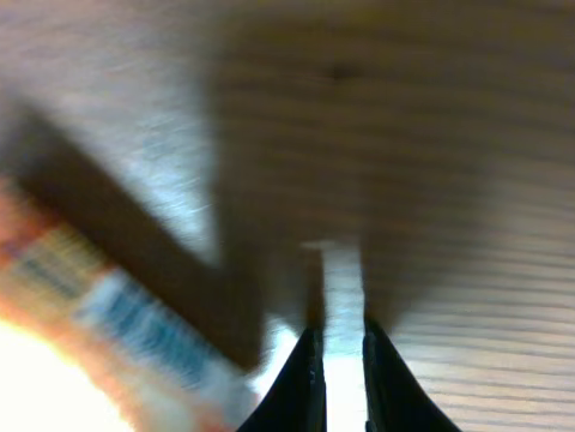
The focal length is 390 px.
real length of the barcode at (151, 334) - 29 millimeters
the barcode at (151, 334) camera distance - 82 millimeters
